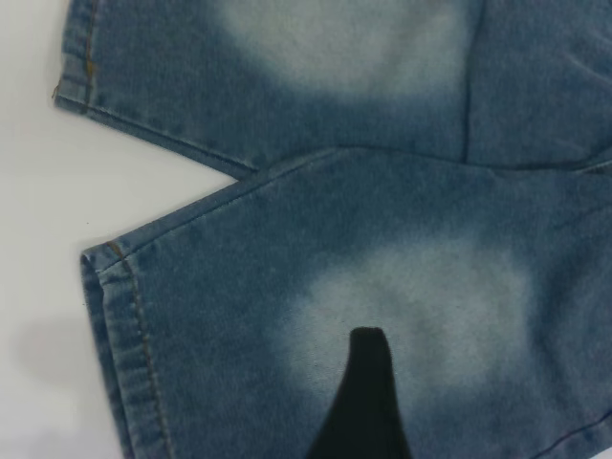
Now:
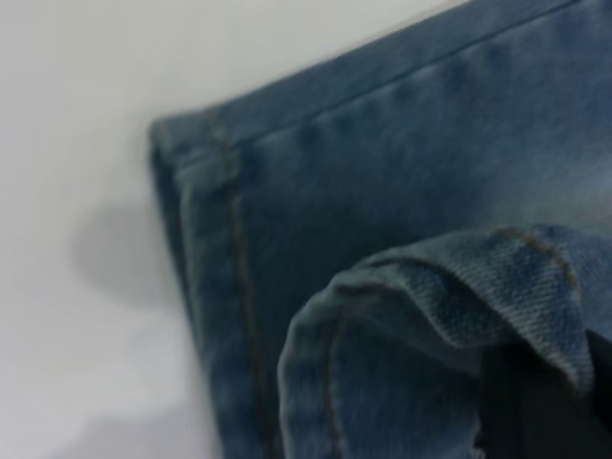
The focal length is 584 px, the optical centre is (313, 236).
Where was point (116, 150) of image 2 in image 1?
out of view
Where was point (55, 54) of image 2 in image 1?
out of view
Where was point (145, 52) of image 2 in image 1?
out of view
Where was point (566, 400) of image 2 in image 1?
on the gripper
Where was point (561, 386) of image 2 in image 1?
on the gripper
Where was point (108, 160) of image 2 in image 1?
out of view
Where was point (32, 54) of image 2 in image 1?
out of view
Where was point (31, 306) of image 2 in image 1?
out of view
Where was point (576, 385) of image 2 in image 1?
on the gripper
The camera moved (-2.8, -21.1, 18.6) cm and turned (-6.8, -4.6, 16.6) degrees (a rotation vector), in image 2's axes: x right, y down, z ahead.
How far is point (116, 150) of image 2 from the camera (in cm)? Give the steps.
In image 1: out of view, so can't triangulate
Estimated depth: about 21.7 cm
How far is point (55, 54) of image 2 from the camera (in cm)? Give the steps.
In image 1: out of view, so can't triangulate
Estimated depth: about 21.7 cm
